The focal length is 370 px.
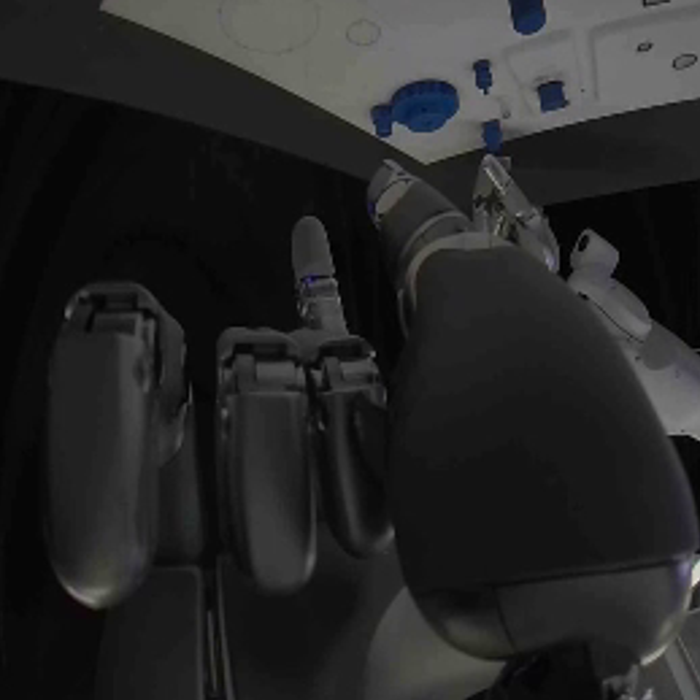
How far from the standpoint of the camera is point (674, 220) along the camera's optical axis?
3.112ft

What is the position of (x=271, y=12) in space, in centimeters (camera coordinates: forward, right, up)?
(17.7, -5.3, 15.9)

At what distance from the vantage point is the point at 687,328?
0.944m

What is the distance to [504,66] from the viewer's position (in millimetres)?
232

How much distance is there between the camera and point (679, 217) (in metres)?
0.942

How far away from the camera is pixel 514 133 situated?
353mm

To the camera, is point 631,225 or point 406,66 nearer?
point 406,66

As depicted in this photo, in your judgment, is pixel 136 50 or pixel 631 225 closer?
pixel 136 50

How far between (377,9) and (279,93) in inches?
5.29

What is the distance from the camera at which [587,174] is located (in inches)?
19.44

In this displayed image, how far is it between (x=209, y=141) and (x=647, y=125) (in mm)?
856

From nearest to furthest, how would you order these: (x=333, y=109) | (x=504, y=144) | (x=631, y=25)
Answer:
(x=631, y=25)
(x=333, y=109)
(x=504, y=144)

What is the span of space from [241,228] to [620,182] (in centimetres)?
80.1

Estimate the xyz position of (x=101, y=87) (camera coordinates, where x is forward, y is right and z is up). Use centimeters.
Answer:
(21.9, -20.2, 15.4)

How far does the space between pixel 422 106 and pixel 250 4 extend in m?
0.160

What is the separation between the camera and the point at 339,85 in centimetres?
26.1

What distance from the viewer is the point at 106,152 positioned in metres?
0.681

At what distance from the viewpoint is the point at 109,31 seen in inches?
6.60

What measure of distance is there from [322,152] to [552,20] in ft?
0.941

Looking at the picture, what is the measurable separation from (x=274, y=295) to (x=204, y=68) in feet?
1.975

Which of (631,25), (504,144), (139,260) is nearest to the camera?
(631,25)

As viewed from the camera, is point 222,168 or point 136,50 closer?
point 136,50

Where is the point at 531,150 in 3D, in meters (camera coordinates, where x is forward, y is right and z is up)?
(0.402, 0.234, 0.207)
